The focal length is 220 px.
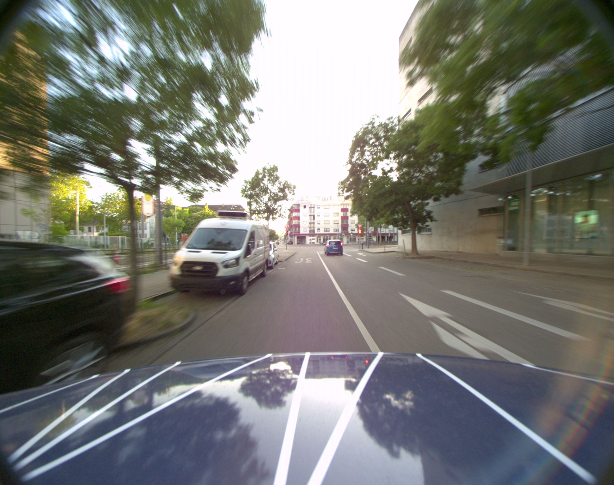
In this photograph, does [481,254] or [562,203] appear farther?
[481,254]

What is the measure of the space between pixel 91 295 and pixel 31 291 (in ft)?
1.37

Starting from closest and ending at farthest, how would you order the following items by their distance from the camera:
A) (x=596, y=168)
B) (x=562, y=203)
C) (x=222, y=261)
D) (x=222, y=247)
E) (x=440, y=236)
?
(x=222, y=261) → (x=222, y=247) → (x=596, y=168) → (x=562, y=203) → (x=440, y=236)

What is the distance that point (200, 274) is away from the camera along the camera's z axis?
549 cm

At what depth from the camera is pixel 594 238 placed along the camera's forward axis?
908 cm

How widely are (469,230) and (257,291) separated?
1684 centimetres

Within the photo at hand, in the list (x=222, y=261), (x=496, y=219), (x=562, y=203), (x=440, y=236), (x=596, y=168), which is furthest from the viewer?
(x=440, y=236)

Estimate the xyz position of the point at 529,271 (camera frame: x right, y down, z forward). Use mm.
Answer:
(9110, 1102, 8891)

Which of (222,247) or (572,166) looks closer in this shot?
(222,247)

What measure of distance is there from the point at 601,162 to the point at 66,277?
14.9 metres

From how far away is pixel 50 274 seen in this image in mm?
2013

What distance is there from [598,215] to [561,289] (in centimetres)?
733

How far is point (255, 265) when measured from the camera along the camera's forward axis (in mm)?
7657

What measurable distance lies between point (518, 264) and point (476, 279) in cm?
442

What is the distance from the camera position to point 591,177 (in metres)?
9.12

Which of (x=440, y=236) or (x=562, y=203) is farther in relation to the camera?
(x=440, y=236)

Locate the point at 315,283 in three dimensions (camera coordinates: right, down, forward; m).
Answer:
(0.28, 1.53, 8.58)

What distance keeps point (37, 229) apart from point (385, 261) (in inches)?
1296

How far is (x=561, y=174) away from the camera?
939 centimetres

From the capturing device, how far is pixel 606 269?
8420 millimetres

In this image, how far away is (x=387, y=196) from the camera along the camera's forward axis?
13259 mm

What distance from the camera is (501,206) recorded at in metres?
14.3

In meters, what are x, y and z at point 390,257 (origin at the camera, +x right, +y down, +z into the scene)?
(7.02, 1.10, 18.49)
